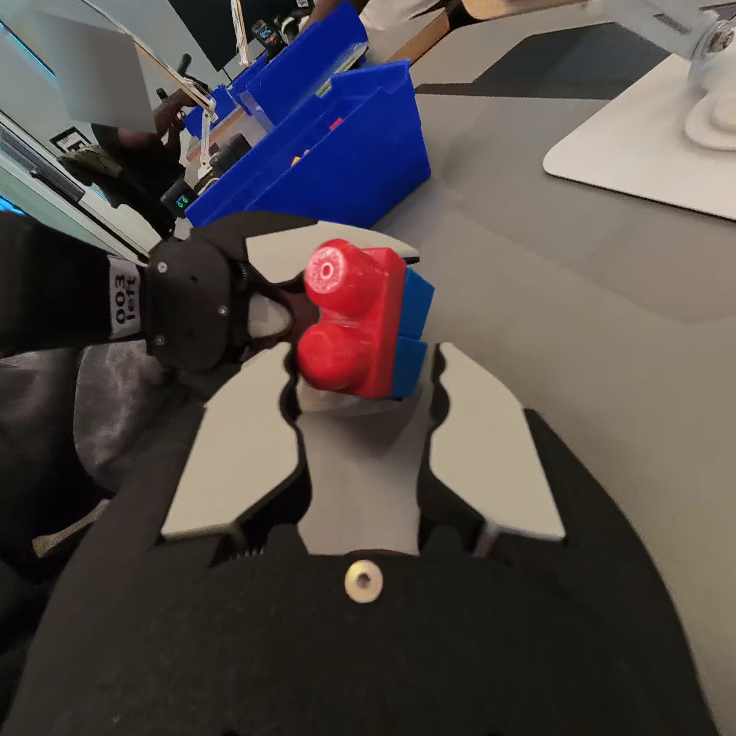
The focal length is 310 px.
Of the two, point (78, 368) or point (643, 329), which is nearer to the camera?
point (643, 329)

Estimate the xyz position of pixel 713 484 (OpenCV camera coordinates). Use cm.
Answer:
(13.8, 4.7, 12.4)

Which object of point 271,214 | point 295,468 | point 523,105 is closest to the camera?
point 295,468

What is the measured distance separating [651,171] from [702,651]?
0.264 m

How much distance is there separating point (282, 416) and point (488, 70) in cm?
58.2

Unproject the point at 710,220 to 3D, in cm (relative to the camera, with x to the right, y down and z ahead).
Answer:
(19.7, -8.4, 17.7)

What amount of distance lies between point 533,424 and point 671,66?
1.210ft

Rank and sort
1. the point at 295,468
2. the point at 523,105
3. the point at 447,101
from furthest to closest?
1. the point at 447,101
2. the point at 523,105
3. the point at 295,468

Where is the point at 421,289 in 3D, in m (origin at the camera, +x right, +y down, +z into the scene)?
(0.025, -0.037, 0.147)

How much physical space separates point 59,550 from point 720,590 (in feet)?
1.641

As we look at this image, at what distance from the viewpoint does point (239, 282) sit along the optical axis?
16.9 centimetres

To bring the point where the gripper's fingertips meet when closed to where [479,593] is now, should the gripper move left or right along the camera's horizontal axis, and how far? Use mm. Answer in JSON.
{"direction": "right", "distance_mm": 18}

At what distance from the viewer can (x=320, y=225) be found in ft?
0.529

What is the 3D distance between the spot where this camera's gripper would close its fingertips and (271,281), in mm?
68

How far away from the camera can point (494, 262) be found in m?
0.242

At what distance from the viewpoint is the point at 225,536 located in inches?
2.36

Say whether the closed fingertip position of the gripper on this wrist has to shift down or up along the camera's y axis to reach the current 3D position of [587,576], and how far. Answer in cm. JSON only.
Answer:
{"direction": "down", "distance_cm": 4.6}

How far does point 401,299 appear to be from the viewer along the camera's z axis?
0.438 feet

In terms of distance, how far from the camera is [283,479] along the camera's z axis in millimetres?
69

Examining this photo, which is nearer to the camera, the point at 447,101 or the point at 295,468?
the point at 295,468

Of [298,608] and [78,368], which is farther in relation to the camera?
[78,368]

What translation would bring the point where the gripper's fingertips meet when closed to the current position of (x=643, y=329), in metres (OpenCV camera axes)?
(0.148, -0.011, 0.022)

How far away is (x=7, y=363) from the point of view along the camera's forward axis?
319 millimetres

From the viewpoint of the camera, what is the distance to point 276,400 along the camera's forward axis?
0.302ft

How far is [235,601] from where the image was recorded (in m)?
0.047

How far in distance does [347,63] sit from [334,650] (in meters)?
0.875

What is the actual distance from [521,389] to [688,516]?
83mm
